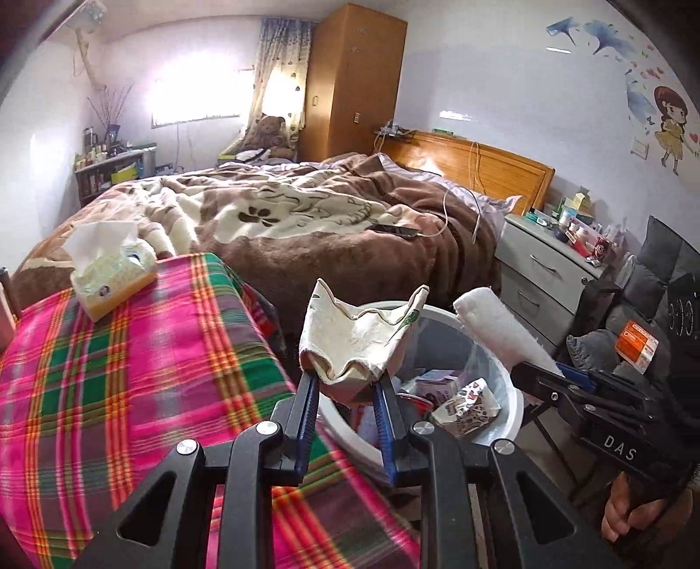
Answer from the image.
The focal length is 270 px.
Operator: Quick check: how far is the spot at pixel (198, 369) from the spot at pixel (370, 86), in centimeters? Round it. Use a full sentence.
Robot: distance from the spot at pixel (198, 369) to the spot at pixel (370, 86) is roughly 226 centimeters
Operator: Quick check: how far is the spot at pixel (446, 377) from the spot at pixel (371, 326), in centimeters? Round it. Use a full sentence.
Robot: distance from the spot at pixel (446, 377) to the spot at pixel (371, 326) is roughly 23 centimeters
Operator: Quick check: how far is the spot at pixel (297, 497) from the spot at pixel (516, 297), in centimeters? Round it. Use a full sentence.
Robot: distance from the spot at pixel (297, 497) to the spot at pixel (516, 297) is roughly 94 centimeters
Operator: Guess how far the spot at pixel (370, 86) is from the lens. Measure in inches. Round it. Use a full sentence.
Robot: From the lens, the spot at pixel (370, 86) is about 62 inches away.
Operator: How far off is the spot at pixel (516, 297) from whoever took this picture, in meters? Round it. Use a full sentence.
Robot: The spot at pixel (516, 297) has a depth from the camera of 0.82 meters.
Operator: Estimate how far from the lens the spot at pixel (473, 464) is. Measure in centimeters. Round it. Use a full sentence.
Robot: The z-distance from the camera to the spot at pixel (473, 464) is 6 centimeters.
